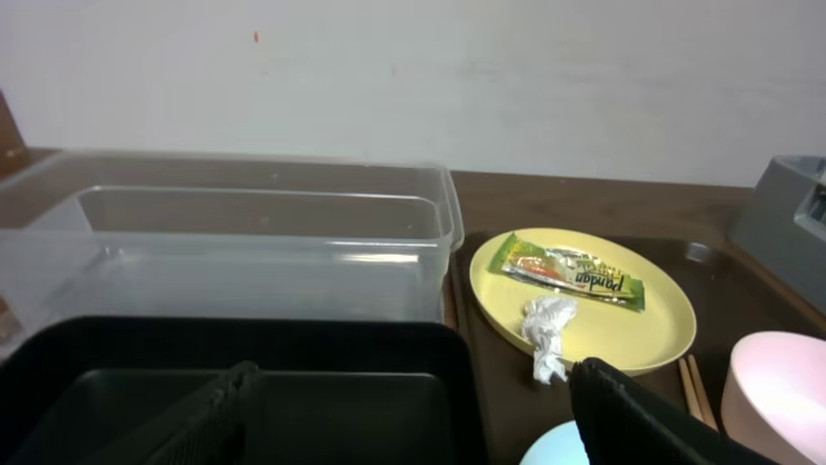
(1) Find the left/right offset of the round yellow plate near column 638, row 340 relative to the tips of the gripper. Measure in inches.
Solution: The lateral shift required before the jaws line up with the round yellow plate near column 638, row 340 is 7.0 in to the right.
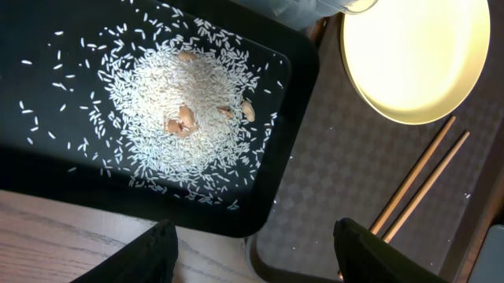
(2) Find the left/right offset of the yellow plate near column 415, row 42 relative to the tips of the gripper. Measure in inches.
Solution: The lateral shift required before the jaws line up with the yellow plate near column 415, row 42 is 7.2 in to the right.
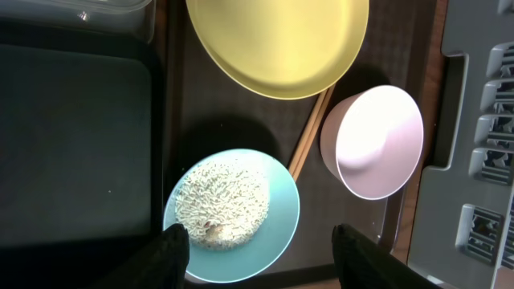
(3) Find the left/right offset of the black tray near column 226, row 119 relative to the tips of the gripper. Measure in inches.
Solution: The lateral shift required before the jaws line up with the black tray near column 226, row 119 is 1.2 in to the left.
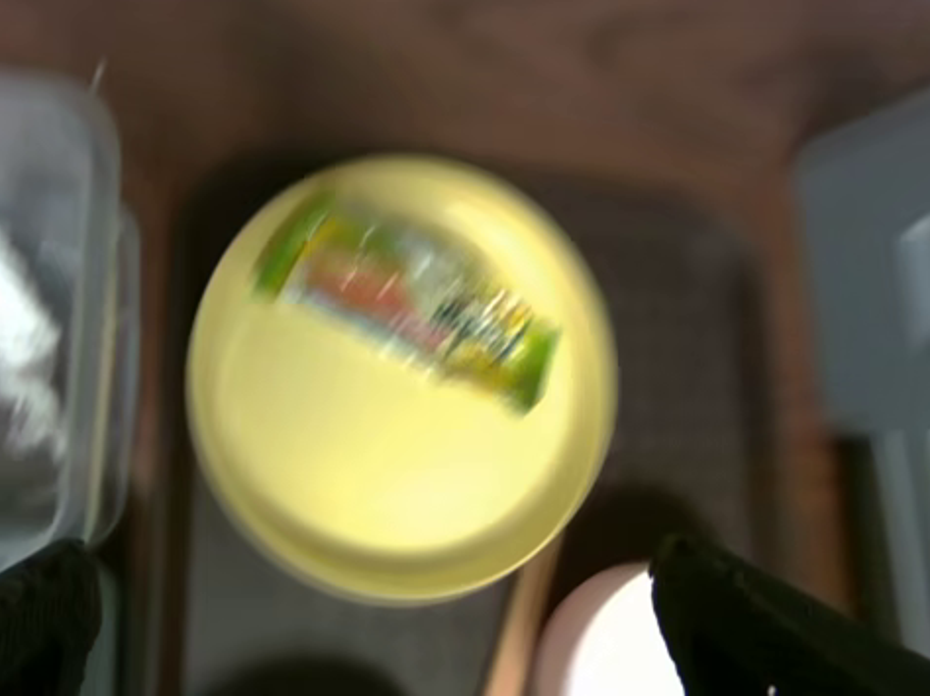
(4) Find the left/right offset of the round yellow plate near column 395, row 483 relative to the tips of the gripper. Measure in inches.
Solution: The lateral shift required before the jaws line up with the round yellow plate near column 395, row 483 is 0.4 in to the right.
